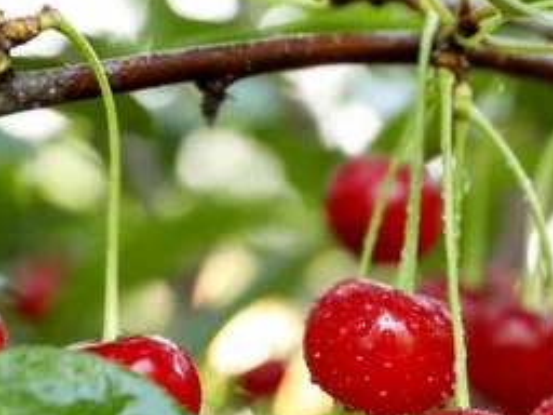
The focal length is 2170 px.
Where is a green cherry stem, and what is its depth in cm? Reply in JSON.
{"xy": [543, 245], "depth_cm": 31.6}
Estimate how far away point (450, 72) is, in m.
0.313
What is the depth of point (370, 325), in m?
0.302
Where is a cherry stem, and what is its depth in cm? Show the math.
Location: (111, 184)
Endpoints: (55, 11), (119, 331)
Size in the image = sqrt((119 - 55)^2 + (331 - 11)^2) = 326 px
Real size: about 4.4 cm
Depth = focal length * real size / size in the image = 2170 * 4.4 / 326 = 29.3 cm
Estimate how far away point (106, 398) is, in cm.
25.5
